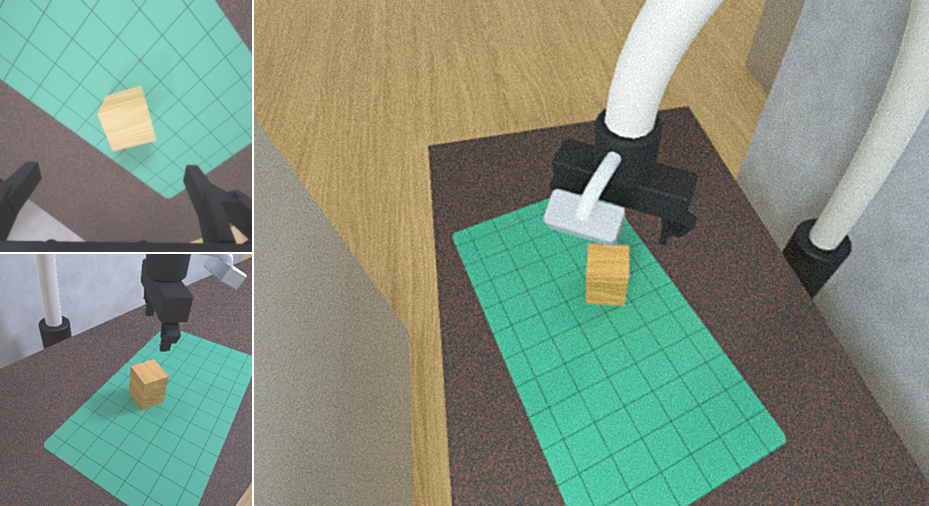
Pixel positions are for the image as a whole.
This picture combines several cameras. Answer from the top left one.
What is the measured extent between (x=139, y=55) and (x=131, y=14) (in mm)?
51

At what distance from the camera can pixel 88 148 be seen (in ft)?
1.016

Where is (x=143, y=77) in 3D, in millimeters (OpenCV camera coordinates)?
(27, -73, 251)

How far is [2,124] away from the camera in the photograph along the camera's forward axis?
0.954 feet

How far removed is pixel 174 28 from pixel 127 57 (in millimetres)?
74

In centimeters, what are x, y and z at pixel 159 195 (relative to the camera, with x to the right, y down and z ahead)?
(7.5, 15.3, 36.0)

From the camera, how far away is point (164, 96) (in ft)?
0.863

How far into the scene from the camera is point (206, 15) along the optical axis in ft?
0.706

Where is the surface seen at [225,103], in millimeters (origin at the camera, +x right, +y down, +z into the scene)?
(163, -36, 267)

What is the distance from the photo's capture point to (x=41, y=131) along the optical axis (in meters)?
0.295

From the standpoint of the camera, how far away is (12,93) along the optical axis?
0.874 ft

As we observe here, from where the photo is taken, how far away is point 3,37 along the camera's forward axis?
0.231m

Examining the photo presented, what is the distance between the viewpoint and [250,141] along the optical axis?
0.297 m

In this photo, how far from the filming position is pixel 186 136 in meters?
0.294
